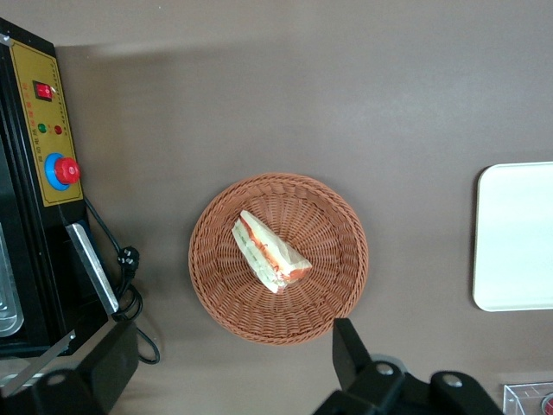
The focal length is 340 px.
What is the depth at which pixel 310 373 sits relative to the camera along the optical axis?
63.9cm

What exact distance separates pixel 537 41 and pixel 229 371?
77.9cm

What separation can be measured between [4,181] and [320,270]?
48.0 cm

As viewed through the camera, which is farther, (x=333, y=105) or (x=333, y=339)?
(x=333, y=105)

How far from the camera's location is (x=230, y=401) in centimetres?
65.1

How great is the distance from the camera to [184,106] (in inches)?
22.16

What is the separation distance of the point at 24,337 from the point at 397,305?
23.46 inches

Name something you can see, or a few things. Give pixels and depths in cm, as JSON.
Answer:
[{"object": "tray", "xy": [518, 233], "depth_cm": 58.6}, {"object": "sandwich", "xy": [269, 253], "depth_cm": 49.6}]

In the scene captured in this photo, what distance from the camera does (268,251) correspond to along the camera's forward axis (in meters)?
0.499

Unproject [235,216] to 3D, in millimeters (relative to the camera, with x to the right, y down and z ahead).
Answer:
(-75, 8, 577)

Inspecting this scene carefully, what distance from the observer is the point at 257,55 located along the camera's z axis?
0.548 meters

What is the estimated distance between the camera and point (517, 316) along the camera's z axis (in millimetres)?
614

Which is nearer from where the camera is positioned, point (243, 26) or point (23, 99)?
point (23, 99)

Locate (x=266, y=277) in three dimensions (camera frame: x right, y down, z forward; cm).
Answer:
(-1.8, 9.5, 48.9)

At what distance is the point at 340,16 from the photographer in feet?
1.761

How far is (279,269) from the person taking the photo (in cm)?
47.6

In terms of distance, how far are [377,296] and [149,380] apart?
18.31 inches
